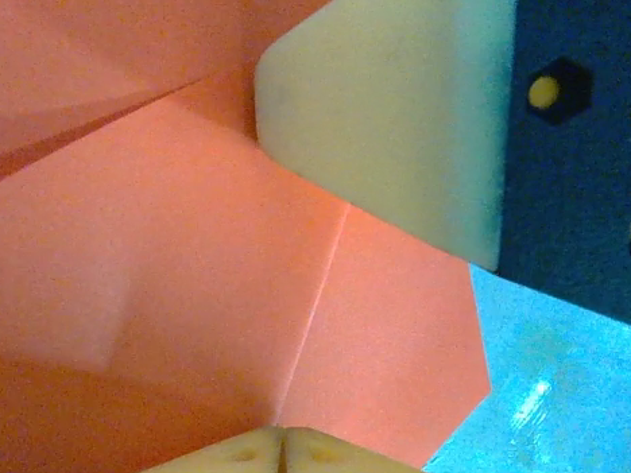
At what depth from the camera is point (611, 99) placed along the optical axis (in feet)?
0.165

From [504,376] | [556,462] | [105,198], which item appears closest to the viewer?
[105,198]

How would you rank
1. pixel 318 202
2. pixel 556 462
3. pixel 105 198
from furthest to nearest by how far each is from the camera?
1. pixel 556 462
2. pixel 318 202
3. pixel 105 198

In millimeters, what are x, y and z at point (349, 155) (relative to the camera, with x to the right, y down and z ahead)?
(4, -10, 65)

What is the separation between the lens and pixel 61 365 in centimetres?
6.4

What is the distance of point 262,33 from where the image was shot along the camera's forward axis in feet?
0.259

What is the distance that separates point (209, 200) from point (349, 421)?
56mm

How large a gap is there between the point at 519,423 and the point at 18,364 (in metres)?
0.141

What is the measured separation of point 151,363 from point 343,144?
0.130 feet

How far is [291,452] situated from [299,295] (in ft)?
0.083

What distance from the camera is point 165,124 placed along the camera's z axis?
0.070m

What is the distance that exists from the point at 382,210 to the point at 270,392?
0.138ft

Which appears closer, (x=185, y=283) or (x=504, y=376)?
(x=185, y=283)

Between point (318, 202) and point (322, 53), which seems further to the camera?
point (318, 202)

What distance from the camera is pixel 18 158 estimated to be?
57mm

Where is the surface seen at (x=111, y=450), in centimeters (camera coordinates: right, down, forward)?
(-2.8, 3.0, 7.0)

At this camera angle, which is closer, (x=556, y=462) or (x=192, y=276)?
(x=192, y=276)

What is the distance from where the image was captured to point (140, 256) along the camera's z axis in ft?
0.227

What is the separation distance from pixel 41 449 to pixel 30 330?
0.054 feet

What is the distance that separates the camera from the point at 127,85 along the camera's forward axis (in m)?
0.066

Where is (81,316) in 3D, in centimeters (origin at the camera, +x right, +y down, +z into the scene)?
(-2.9, 1.0, 6.4)

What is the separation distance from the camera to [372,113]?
6.1cm

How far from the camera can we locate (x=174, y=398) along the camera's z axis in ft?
0.248
